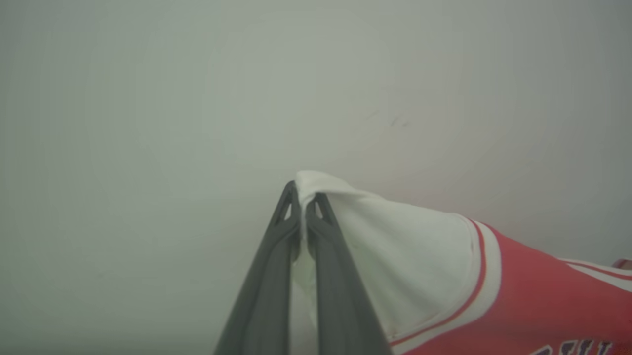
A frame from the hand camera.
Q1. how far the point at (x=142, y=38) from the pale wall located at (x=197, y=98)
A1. 0.070 m

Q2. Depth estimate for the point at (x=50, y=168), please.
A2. 0.249 m

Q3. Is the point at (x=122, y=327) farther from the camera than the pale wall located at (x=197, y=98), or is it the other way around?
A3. The point at (x=122, y=327)

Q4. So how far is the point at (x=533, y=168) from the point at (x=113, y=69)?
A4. 0.462 m

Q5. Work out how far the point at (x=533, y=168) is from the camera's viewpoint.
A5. 0.279 m

